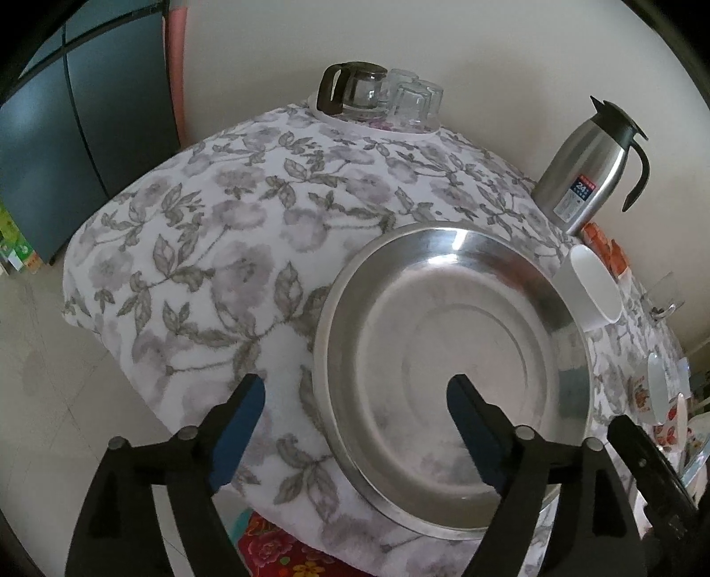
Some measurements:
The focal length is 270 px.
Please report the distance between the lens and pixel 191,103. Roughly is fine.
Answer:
0.85 m.
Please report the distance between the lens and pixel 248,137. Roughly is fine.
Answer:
0.35 m.
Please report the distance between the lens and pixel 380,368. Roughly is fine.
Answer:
0.19 m.
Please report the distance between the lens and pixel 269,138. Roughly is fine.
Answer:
0.36 m.
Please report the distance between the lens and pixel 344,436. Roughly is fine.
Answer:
0.13 m.
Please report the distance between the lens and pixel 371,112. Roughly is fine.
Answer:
0.42 m.
